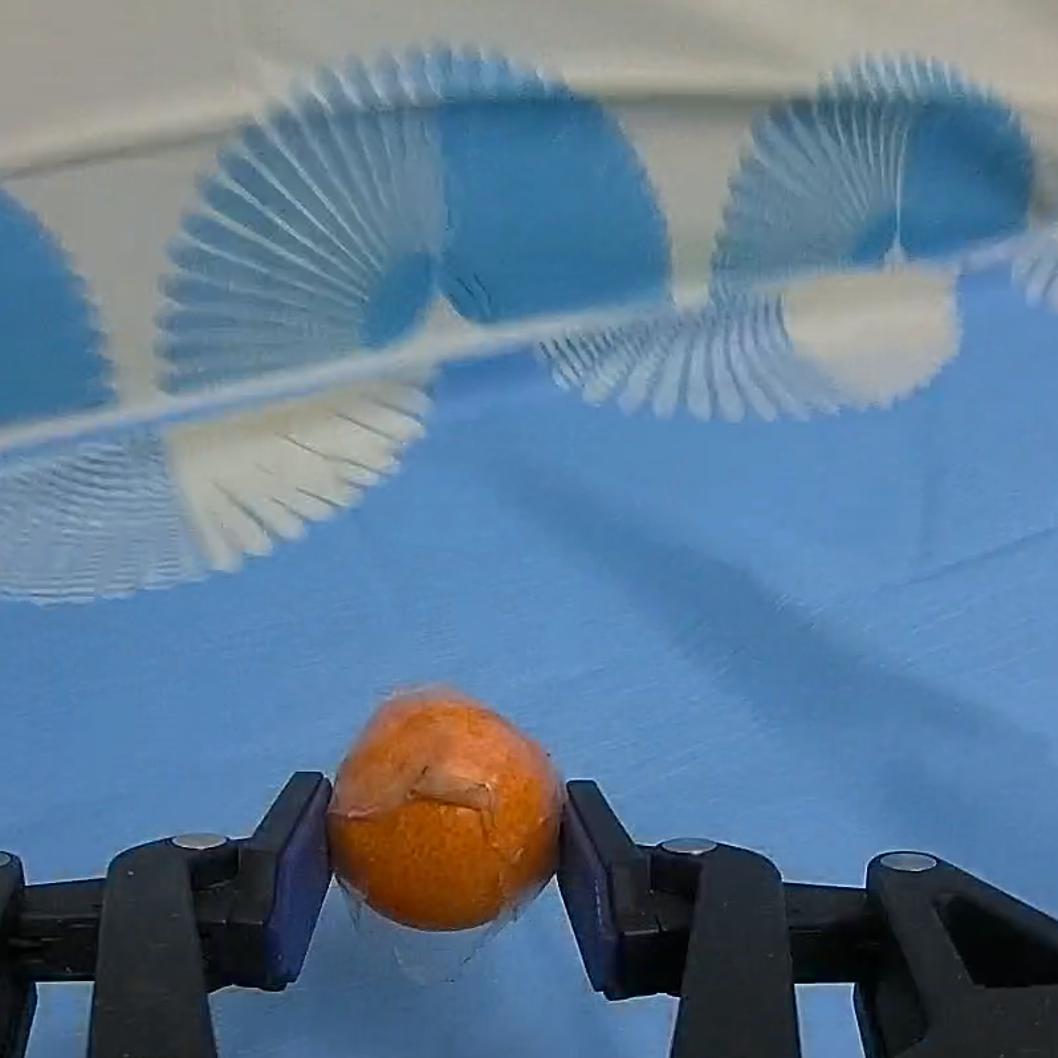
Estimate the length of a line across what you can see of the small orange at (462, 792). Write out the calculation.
Actual size ≈ 3.0 cm
Endpoints: (382, 913), (509, 722)
Apparent size = sqrt((509 - 382)^2 + (913 - 722)^2) = 229 px
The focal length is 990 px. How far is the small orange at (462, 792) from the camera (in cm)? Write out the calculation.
Depth = focal length * actual size / apparent size = 990 * 3.0 / 229 = 13.0 cm
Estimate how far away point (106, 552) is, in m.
0.383
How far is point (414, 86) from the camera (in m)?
0.443
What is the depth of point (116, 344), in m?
0.449
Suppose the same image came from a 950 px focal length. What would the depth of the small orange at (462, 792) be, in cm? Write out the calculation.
Depth = focal length * actual size / apparent size = 950 * 3.0 / 229 = 12.4 cm
